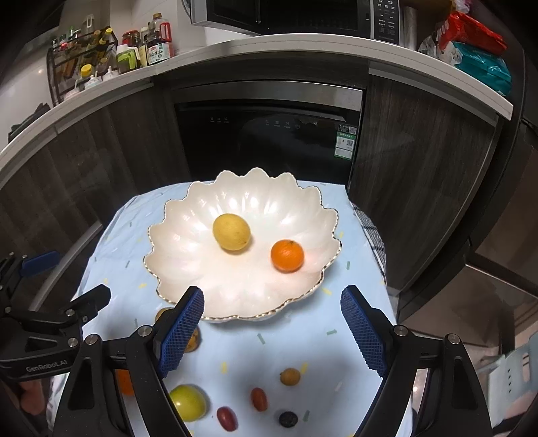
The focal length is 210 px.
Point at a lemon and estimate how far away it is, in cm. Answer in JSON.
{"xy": [230, 229], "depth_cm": 30.2}
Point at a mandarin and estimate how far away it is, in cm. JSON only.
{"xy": [286, 252], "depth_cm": 28.0}
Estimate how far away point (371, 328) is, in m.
0.07
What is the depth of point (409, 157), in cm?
36.9
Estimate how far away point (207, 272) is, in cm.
30.4
